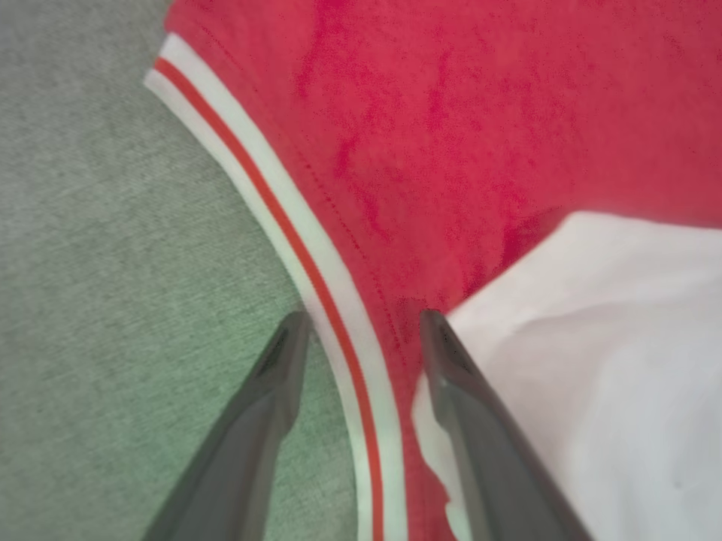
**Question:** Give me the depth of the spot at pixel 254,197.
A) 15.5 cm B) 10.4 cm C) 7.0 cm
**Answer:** B) 10.4 cm

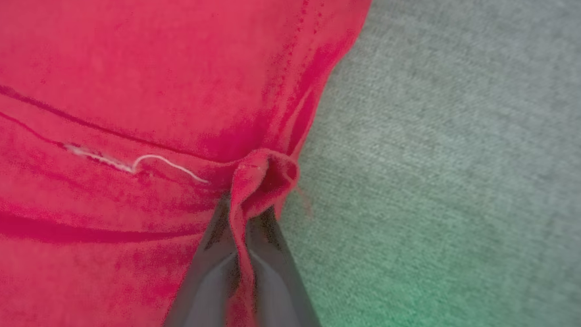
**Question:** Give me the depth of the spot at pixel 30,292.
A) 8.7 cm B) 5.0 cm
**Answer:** A) 8.7 cm

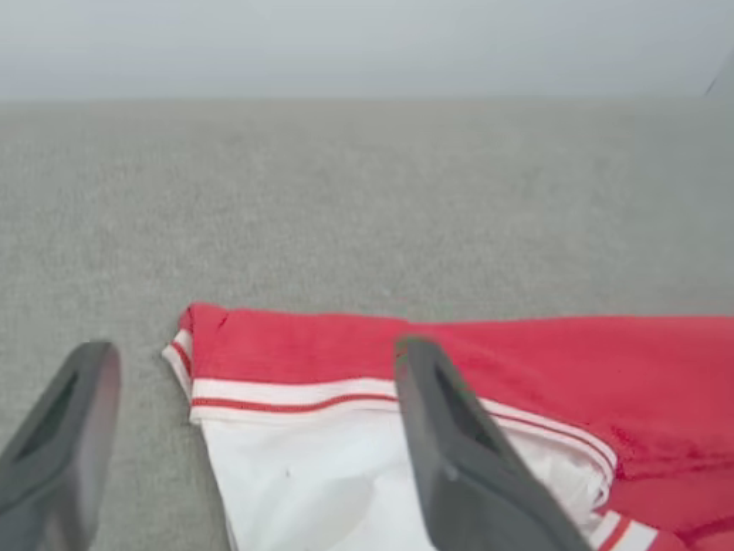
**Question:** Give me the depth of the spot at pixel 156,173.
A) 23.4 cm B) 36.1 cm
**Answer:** B) 36.1 cm

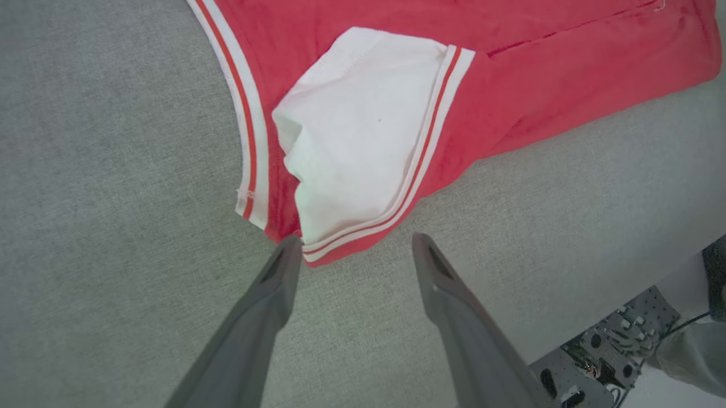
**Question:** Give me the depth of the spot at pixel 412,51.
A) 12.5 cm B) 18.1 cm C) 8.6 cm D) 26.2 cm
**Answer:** B) 18.1 cm

